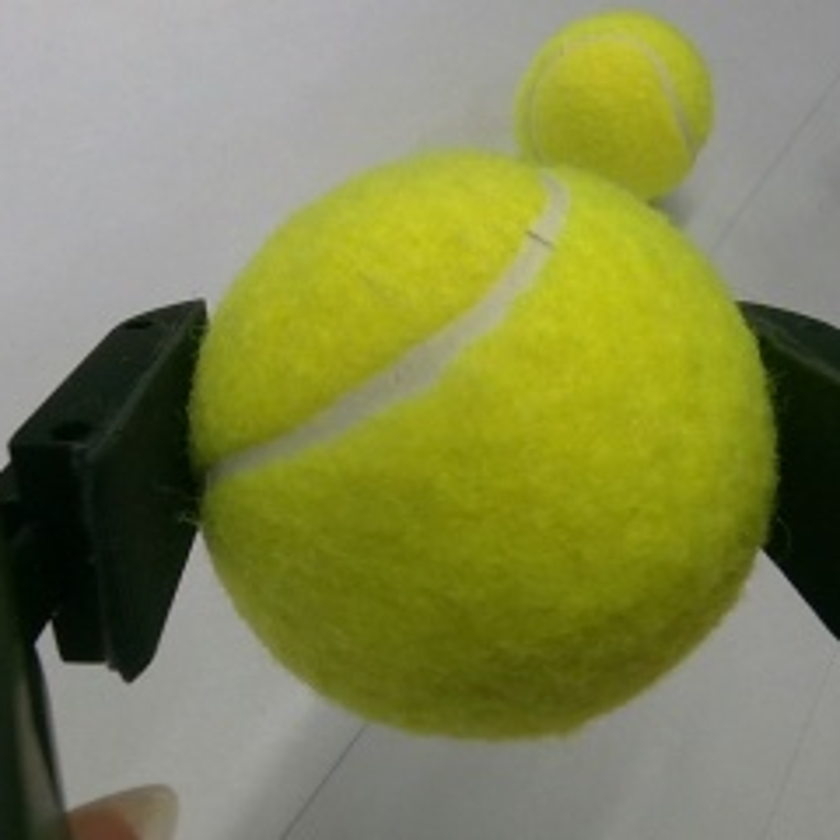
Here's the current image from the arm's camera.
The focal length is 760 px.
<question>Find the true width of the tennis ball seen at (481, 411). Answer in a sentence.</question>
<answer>In reality, the tennis ball seen at (481, 411) is 6.6 cm wide.</answer>
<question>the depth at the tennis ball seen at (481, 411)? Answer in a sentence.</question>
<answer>The tennis ball seen at (481, 411) is at a depth of 7.3 cm.</answer>
